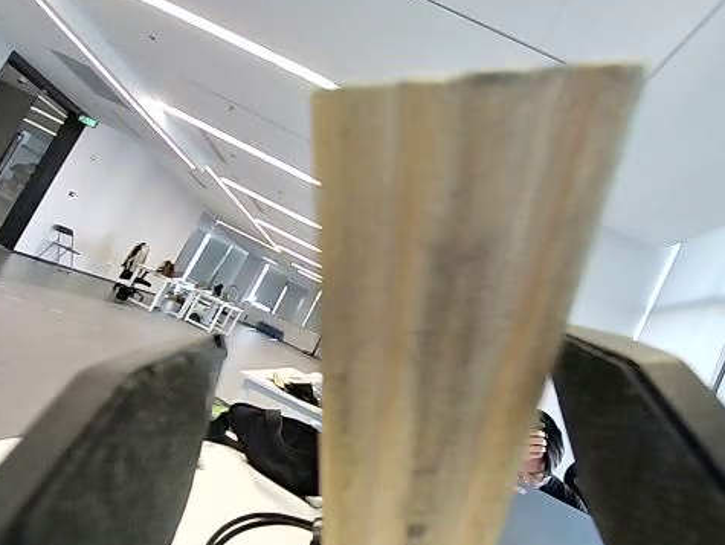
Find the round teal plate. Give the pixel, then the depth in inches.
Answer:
I can't tell, because I don't see any round teal plate.
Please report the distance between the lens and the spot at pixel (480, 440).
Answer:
2.9 inches
